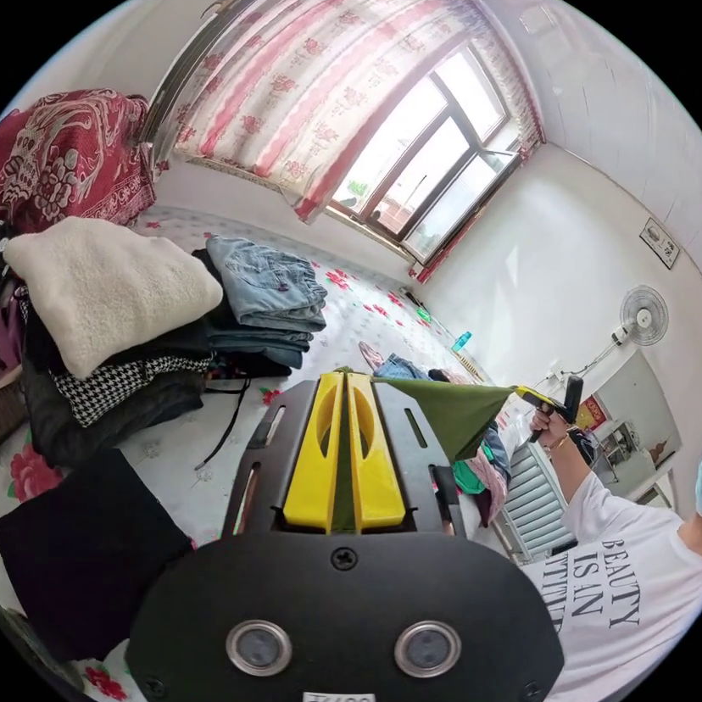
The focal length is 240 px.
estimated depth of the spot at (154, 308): 0.267 m.
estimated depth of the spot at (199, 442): 0.431 m.
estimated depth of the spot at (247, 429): 0.524 m.
